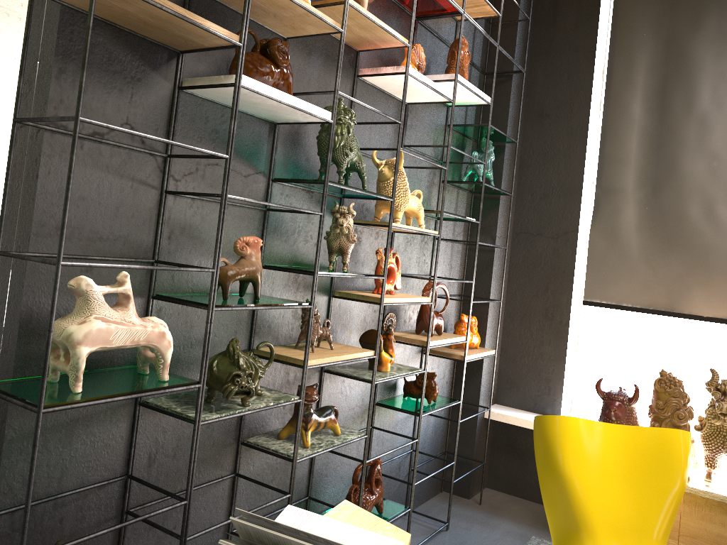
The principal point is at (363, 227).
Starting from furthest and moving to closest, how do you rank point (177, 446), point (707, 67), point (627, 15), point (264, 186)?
point (627, 15) → point (707, 67) → point (264, 186) → point (177, 446)

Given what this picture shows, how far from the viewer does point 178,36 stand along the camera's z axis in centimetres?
186

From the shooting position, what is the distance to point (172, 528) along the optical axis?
2136 mm

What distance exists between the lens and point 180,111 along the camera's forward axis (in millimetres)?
2033

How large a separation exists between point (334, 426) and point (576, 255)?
7.21 feet

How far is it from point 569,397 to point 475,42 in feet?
7.88

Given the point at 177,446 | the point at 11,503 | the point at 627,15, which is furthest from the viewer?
the point at 627,15

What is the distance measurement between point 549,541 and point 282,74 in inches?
115

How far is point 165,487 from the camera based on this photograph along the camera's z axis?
210 centimetres

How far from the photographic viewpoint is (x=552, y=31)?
426cm

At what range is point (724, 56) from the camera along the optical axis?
3.69m

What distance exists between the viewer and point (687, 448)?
261 centimetres

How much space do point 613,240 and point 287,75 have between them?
261 cm

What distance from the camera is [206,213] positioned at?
2162 mm

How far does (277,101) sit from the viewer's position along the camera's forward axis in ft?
6.66

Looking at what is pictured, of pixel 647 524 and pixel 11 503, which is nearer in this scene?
pixel 11 503

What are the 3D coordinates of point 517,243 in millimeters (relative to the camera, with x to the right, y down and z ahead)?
(1046, 114, 4255)

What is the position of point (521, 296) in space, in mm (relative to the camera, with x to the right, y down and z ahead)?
(1058, 469, 4207)

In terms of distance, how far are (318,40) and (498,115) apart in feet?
5.99

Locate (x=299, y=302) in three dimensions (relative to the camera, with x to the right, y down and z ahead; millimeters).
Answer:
(-227, 270, 2238)

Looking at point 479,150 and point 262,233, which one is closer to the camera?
point 262,233

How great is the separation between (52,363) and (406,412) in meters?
1.91
